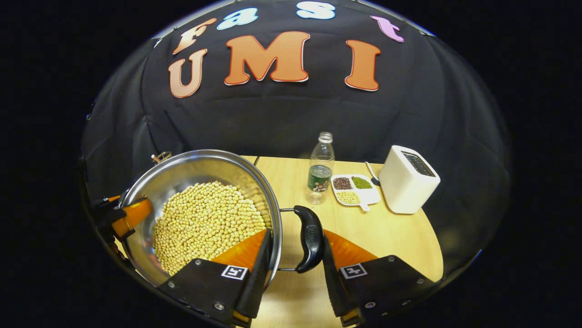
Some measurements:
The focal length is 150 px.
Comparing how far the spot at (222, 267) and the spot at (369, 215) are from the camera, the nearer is the spot at (222, 267).
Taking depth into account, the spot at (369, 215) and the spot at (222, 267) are 41.5 cm apart.
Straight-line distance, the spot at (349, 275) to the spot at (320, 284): 25.8 cm.
